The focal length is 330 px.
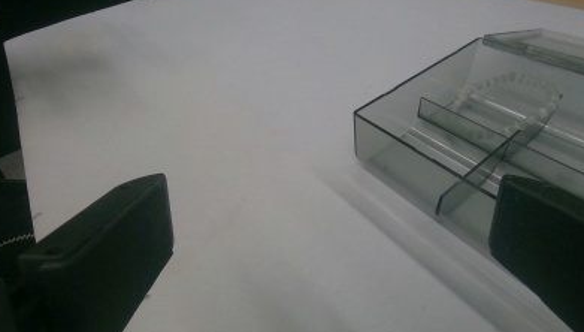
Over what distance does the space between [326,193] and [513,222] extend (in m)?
0.125

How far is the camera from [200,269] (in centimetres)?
17.4

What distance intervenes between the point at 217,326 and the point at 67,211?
137 mm

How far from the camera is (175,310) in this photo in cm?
16.0

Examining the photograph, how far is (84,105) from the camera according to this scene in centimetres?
31.1

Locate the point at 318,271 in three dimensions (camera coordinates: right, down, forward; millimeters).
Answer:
(14, 54, 166)

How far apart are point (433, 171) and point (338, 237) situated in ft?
0.200

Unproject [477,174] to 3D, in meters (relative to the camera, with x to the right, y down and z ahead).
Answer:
(0.098, 0.004, 0.171)

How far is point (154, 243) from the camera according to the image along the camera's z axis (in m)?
0.080

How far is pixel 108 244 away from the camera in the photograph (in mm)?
63

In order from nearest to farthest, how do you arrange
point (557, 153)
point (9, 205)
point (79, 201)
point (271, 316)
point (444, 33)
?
point (271, 316)
point (557, 153)
point (79, 201)
point (9, 205)
point (444, 33)

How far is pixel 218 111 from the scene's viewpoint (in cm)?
27.7

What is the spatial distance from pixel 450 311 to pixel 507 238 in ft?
0.264

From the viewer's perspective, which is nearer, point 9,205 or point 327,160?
point 327,160

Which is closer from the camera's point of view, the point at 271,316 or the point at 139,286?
the point at 139,286

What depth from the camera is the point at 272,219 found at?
0.629 feet

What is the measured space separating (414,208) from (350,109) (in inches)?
3.99

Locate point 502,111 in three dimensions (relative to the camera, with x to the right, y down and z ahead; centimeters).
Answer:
(15.1, -3.9, 22.9)

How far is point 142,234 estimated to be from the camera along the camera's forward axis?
7.5 cm

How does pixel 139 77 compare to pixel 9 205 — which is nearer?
pixel 9 205

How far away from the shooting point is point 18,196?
266 millimetres

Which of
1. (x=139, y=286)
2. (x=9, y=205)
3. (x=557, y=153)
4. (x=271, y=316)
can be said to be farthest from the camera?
(x=9, y=205)

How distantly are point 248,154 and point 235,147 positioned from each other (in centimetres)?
1.5
